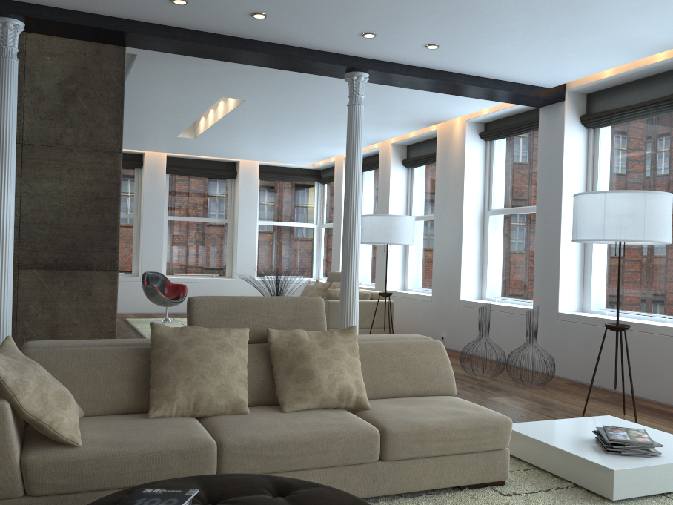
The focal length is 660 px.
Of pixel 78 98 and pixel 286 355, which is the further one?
pixel 78 98

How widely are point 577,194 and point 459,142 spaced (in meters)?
3.79

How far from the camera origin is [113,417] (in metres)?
3.08

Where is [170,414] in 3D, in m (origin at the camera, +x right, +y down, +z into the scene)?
(-0.79, 0.77, 3.10)

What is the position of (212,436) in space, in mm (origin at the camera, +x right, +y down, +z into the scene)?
(-555, 821, 2925)

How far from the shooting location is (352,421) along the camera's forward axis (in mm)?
3184

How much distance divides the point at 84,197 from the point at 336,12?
8.35 feet

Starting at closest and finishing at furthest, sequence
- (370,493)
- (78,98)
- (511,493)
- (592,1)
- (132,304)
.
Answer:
1. (370,493)
2. (511,493)
3. (592,1)
4. (78,98)
5. (132,304)

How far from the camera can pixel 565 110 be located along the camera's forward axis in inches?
273

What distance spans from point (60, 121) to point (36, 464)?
3.59 meters

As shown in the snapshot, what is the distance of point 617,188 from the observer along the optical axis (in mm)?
6728

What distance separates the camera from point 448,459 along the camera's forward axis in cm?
328

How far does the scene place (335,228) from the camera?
12367 mm

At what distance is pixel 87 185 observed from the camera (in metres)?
5.45

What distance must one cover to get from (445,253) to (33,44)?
5604 millimetres

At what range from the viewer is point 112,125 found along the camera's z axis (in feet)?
18.1

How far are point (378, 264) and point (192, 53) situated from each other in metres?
5.71

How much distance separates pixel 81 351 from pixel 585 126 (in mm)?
5740

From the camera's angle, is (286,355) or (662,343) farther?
(662,343)

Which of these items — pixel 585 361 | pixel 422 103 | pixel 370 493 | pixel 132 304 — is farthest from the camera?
pixel 132 304

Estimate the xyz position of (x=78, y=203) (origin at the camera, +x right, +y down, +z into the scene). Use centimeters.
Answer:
(-214, -41, 543)

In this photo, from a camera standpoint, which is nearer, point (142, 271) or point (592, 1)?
point (592, 1)

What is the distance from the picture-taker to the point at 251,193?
42.7 ft
